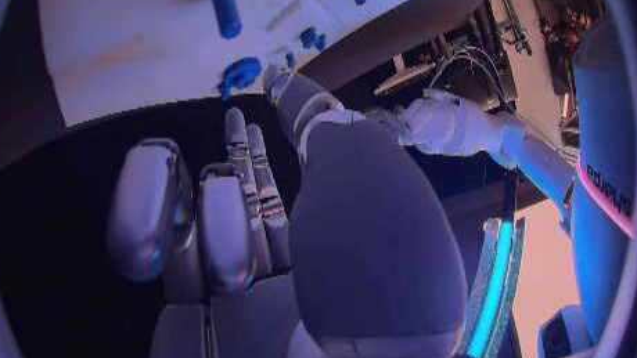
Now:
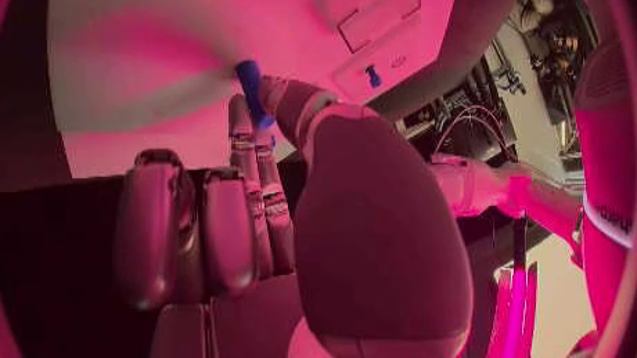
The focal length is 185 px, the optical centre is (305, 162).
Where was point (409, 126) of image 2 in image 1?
[408, 65]
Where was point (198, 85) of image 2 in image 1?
[176, 4]
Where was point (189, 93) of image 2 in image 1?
[168, 13]
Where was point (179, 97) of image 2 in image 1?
[159, 19]
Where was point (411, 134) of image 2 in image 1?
[411, 74]
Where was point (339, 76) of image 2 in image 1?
out of view
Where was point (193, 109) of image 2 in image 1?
[173, 31]
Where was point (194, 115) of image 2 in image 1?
[175, 37]
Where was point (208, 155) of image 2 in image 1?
[194, 82]
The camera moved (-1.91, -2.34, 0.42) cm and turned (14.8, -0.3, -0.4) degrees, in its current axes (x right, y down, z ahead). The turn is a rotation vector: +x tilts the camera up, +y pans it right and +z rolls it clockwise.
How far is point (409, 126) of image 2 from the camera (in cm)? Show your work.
In image 1: (408, 65)
Lens distortion: too large to triangulate
Depth ~ 134.8 cm
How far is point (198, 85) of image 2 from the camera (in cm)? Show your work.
In image 1: (176, 4)
Lens distortion: too large to triangulate
Depth ~ 12.1 cm
